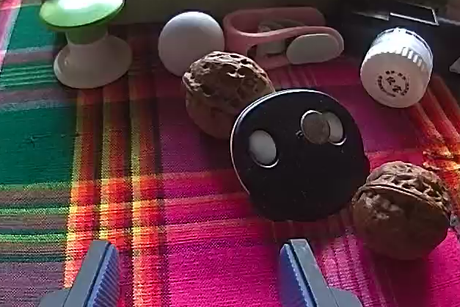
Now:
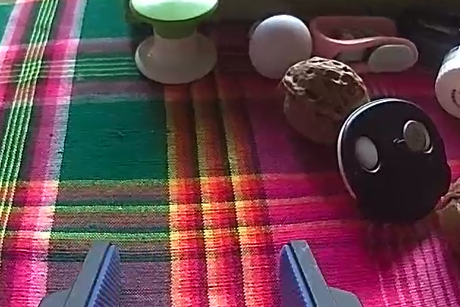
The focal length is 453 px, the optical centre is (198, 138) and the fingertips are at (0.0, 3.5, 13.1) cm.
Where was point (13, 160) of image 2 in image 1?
out of view
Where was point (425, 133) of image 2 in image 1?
[333, 124]
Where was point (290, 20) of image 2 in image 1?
[198, 17]
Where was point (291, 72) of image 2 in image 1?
[191, 68]
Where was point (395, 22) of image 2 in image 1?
[322, 11]
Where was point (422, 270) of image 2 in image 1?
[332, 270]
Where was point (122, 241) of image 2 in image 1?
[23, 242]
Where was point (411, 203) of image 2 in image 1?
[319, 197]
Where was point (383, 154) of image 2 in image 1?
[283, 148]
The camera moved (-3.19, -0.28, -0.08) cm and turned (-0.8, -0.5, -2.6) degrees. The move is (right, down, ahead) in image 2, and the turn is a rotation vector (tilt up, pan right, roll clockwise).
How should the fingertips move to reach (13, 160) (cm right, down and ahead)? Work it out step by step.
In image 1: out of view, so can't triangulate
Depth ≈ 15.2 cm
Right of the camera ≈ -6.6 cm
Down from the camera ≈ 0.8 cm
Offset = (right, down, depth) − fingertips = (-6.6, 0.8, 15.2) − (0.0, 3.5, 13.1) = (-6.6, -2.7, 2.1) cm
Is that point where the fingertips would close? no
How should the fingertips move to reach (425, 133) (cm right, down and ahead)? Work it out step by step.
In image 1: (333, 124)
Lens distortion: too large to triangulate
Depth ≈ 13.2 cm
Right of the camera ≈ 7.2 cm
Down from the camera ≈ -0.2 cm
Offset = (right, down, depth) − fingertips = (7.2, -0.2, 13.2) − (0.0, 3.5, 13.1) = (7.2, -3.7, 0.1) cm
Is that point where the fingertips would close? no
